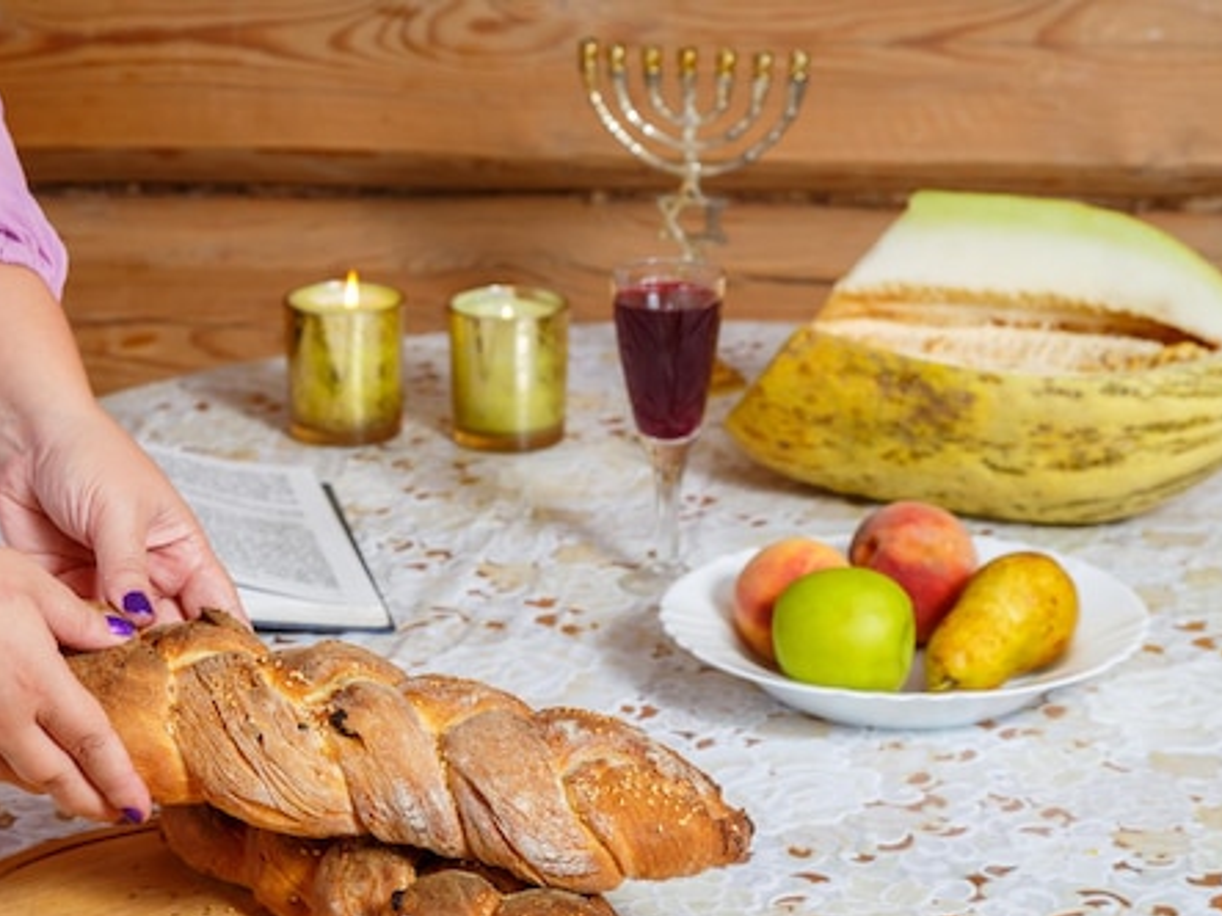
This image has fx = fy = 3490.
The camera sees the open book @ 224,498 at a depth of 2.0 m.
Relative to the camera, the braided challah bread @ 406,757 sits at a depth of 1.5 m.
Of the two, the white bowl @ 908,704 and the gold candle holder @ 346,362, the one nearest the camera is the white bowl.
